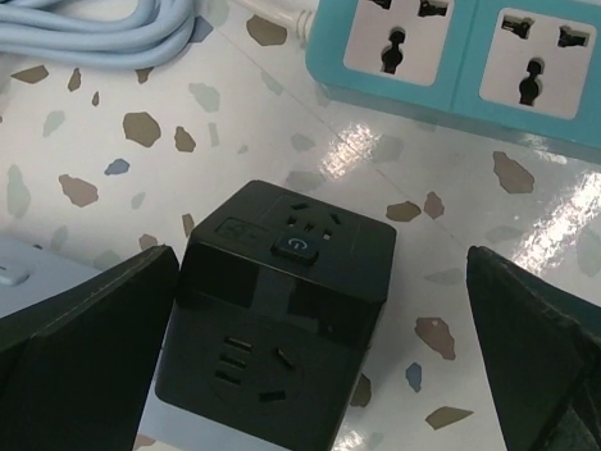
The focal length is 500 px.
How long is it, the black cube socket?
Approximately 0.079 m
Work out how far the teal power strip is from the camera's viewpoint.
Approximately 0.173 m
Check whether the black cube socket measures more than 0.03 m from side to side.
Yes
